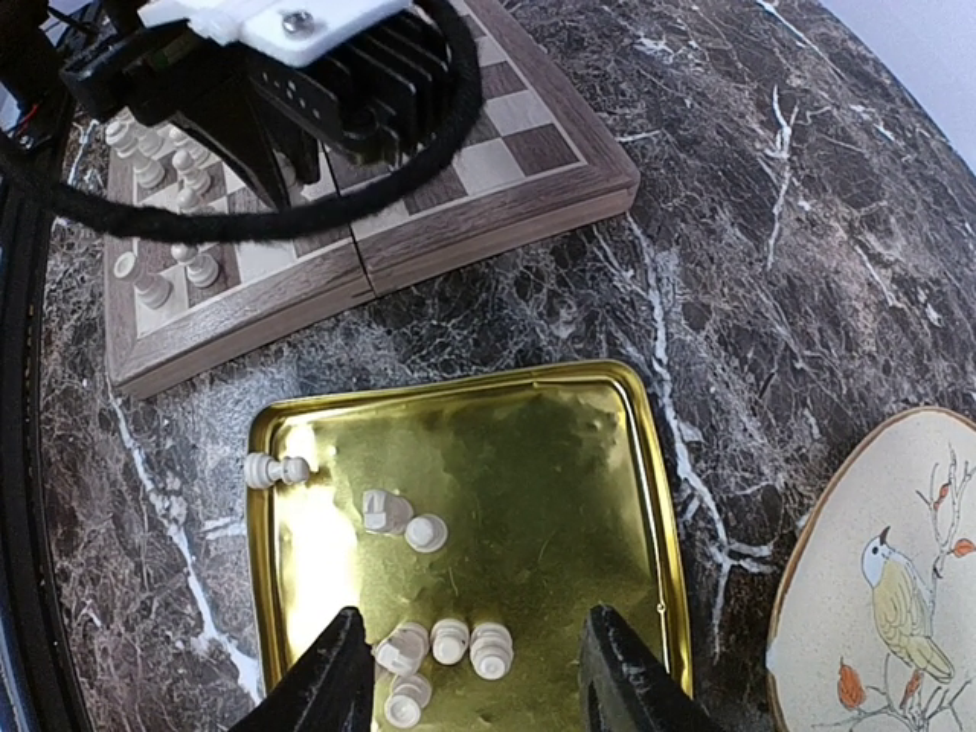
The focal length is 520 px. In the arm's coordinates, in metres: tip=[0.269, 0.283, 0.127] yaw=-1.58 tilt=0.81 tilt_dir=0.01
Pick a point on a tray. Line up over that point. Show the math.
Tray: pixel (610, 458)
Where the gripper would land: (484, 594)
Error right in the image ≈ 0.055 m
Error up in the image ≈ 0.056 m
Image right, in the arm's axes = (cos(yaw), sin(yaw)) = (cos(-1.58), sin(-1.58)) = (-0.009, -1.000)
Image up, in the arm's axes = (-sin(yaw), cos(yaw)) = (1.000, -0.009)
Move = error right × image right + error up × image up = 0.055 × (-0.009, -1.000) + 0.056 × (1.000, -0.009) = (0.056, -0.056) m
Goal = tip + move = (0.269, 0.283) + (0.056, -0.056) = (0.325, 0.227) m
Length of the move = √(0.056² + (-0.056)²) = 0.079 m
Lined up before moving (within 0.02 m)? 0.079 ≥ 0.02, so no
